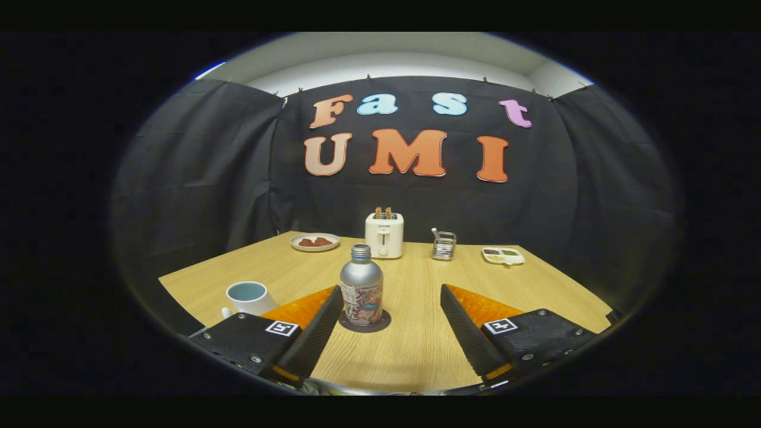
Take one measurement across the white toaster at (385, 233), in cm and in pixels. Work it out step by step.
Real size: about 14.3 cm
Edge pixels: (364, 233), (403, 233)
Size in the image = 403 - 364 = 39 px
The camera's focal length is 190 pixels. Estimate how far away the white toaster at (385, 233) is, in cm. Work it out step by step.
Depth = focal length * real size / size in the image = 190 * 14.3 / 39 = 69.7 cm
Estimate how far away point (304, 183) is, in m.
1.063
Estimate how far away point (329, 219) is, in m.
1.057
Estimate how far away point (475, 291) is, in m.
0.443
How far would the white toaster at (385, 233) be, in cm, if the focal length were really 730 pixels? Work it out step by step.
Depth = focal length * real size / size in the image = 730 * 14.3 / 39 = 267.7 cm
